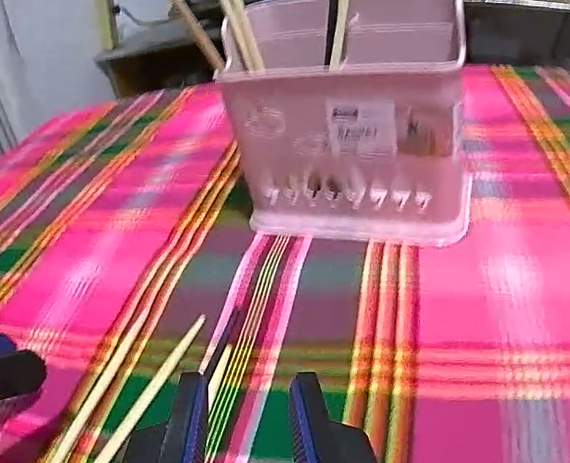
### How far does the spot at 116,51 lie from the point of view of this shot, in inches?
Roughly 51.7 in

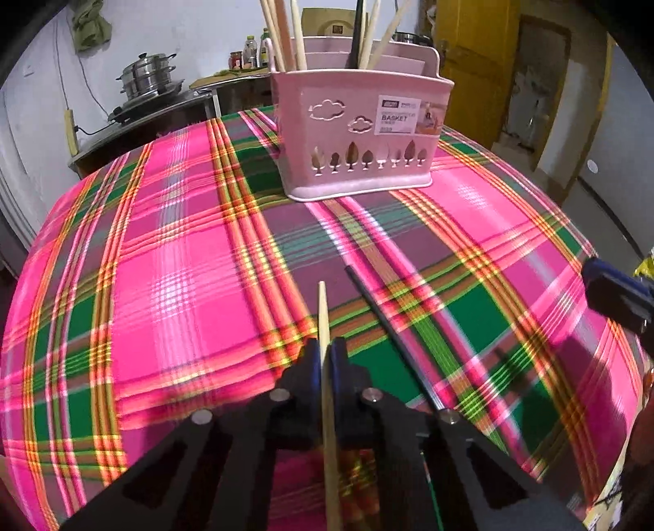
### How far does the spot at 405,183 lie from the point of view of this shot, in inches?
Roughly 8.5 in

